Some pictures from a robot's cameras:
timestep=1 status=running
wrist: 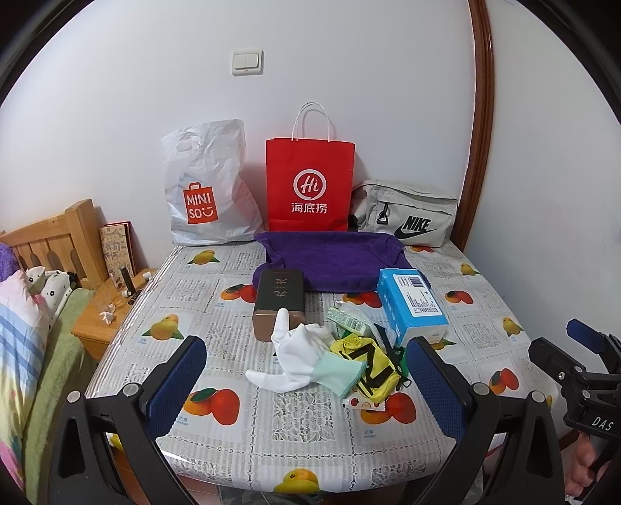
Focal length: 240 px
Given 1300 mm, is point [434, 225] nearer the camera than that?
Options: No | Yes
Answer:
Yes
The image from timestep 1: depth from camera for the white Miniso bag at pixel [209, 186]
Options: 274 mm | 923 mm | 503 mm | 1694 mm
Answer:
503 mm
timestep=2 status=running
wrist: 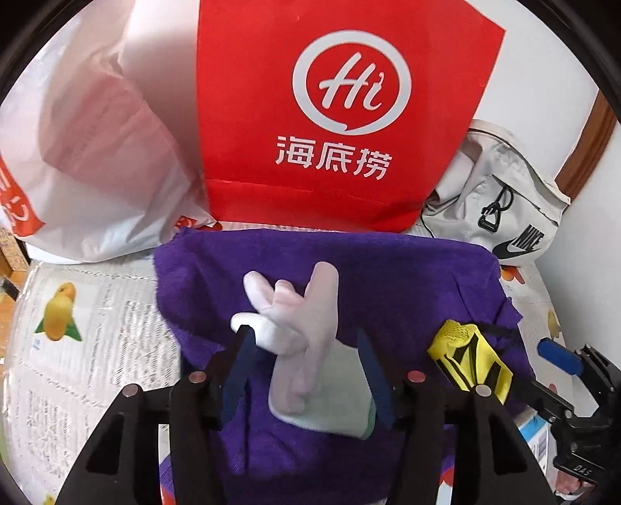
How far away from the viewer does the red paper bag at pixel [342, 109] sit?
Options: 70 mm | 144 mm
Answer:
144 mm
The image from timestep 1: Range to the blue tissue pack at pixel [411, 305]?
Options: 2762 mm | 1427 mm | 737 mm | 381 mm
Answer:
381 mm
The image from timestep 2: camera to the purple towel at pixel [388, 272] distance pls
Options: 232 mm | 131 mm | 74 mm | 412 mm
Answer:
232 mm
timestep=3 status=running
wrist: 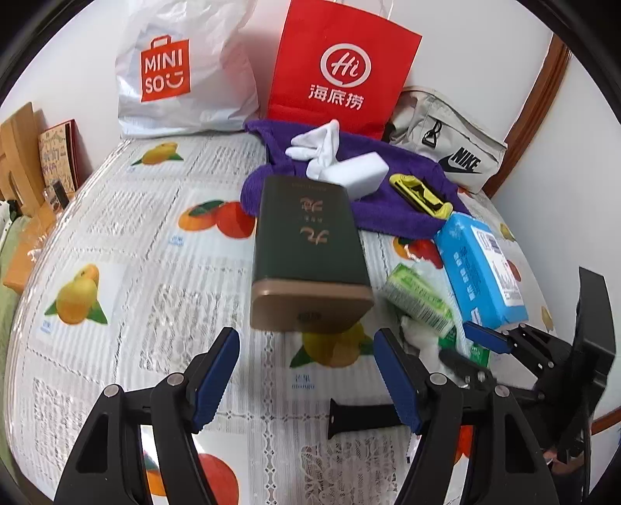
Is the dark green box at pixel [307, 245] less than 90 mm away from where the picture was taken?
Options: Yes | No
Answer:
No
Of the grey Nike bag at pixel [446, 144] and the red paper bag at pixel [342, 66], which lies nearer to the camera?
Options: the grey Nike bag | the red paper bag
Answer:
the red paper bag
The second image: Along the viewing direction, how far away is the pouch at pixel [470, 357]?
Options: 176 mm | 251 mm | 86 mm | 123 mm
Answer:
176 mm
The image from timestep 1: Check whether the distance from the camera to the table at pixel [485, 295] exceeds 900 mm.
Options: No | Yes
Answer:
No
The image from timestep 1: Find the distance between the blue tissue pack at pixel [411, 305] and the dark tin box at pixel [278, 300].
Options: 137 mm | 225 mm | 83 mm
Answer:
225 mm
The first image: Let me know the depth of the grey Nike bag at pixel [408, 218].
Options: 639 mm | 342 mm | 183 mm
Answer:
639 mm
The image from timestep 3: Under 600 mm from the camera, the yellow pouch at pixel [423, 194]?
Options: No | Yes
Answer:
Yes
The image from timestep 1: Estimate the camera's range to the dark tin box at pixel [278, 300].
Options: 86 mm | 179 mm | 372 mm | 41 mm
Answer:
372 mm
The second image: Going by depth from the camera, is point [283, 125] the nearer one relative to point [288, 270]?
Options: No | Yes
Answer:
Yes
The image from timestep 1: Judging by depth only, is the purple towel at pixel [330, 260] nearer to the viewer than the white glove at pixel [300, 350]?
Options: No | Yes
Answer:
No
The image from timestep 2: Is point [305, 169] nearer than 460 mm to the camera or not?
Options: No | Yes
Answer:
Yes
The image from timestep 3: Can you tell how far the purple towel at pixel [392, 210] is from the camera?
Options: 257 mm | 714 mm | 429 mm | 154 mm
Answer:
257 mm
